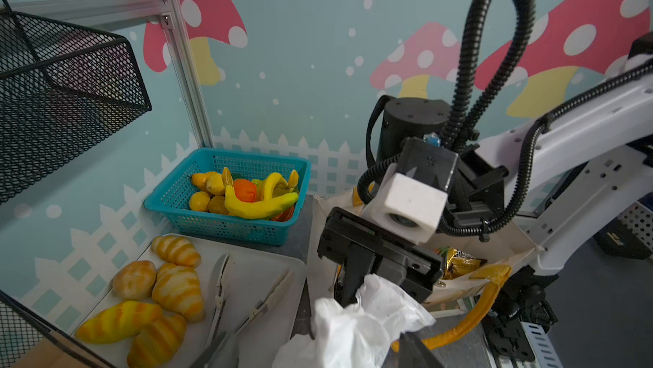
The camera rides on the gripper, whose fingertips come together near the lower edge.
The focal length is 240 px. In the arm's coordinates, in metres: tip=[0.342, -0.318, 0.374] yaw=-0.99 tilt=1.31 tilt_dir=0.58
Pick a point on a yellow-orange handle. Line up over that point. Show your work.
Yellow-orange handle: at (495, 272)
Spot straight below the gripper: below the image
Offset right in the image ≈ 0.239 m
Offset up in the image ≈ 0.146 m
Image right, in the arm's axes = (cos(yaw), sin(yaw)) = (cos(-0.99), sin(-0.99)) = (0.549, -0.836)
Image up, in the arm's axes = (-sin(yaw), cos(yaw)) = (0.836, 0.549)
Move = offset right · image right + offset up · image up = 0.239 · (0.549, -0.836) + 0.146 · (0.836, 0.549) = (0.253, -0.120) m
New position = tip + move = (0.342, -0.318) + (0.253, -0.120) = (0.595, -0.438) m
Length of the move = √(0.253² + (-0.120)²) = 0.280 m
Lined up to begin with (within 0.02 m)? 0.280 ≥ 0.02, so no
